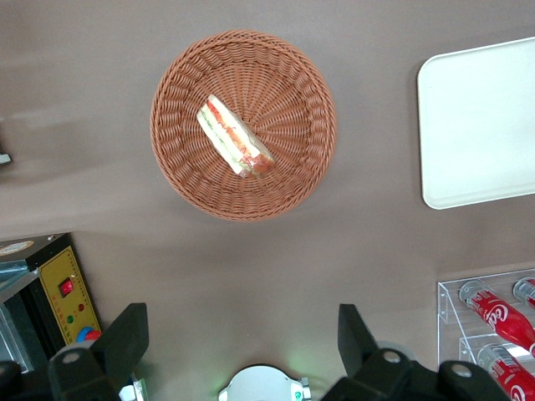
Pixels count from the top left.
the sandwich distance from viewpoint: 46.4 centimeters
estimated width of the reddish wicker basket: 28.9 centimeters
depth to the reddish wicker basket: 54.9 centimeters
